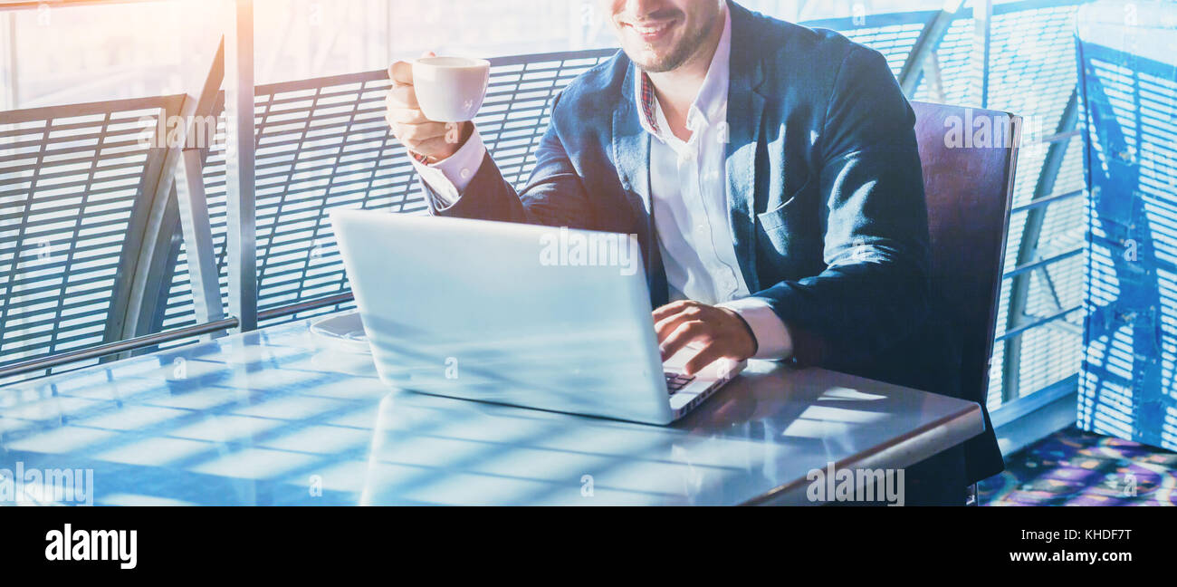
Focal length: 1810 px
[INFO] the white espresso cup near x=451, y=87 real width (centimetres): 7
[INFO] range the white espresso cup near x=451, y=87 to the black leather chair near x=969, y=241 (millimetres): 695
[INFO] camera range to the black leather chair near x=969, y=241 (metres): 2.30
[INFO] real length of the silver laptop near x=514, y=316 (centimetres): 42
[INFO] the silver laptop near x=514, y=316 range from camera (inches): 75
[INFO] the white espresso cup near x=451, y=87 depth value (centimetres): 208
